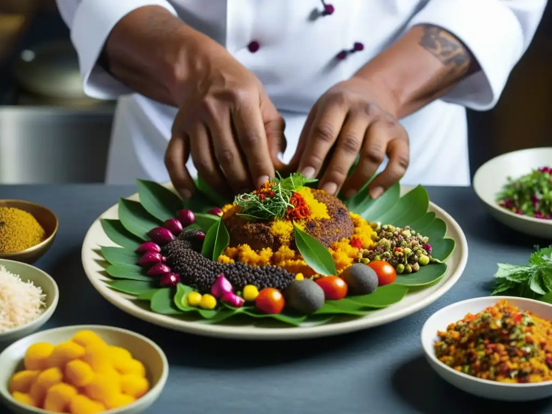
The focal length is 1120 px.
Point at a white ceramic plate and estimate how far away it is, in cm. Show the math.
Pixel: (269, 331)
Edges: (92, 284), (443, 292)
Apparent span = √((443 - 92)² + (292 - 284)²) = 351 px
Real span ≈ 28.2 cm
Depth = focal length × real span / apparent span = 1120 × 28.2 / 351 = 90.0 cm
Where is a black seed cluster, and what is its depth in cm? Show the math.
Pixel: (211, 269)
Edges: (162, 254), (289, 283)
Apparent span = √((289 - 162)² + (283 - 254)²) = 130 px
Real span ≈ 10.9 cm
Depth = focal length × real span / apparent span = 1120 × 10.9 / 130 = 93.9 cm
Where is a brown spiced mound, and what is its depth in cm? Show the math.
Pixel: (309, 226)
Edges: (230, 233), (350, 220)
Apparent span = √((350 - 230)² + (233 - 220)²) = 121 px
Real span ≈ 10.9 cm
Depth = focal length × real span / apparent span = 1120 × 10.9 / 121 = 100.9 cm
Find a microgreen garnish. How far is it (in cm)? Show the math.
Pixel: (270, 198)
Edges: (237, 214), (312, 178)
Apparent span = √((312 - 237)² + (214 - 178)²) = 83 px
Real span ≈ 7.5 cm
Depth = focal length × real span / apparent span = 1120 × 7.5 / 83 = 101.2 cm
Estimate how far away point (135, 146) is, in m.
1.372
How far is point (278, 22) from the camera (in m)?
1.238
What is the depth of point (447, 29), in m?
1.226
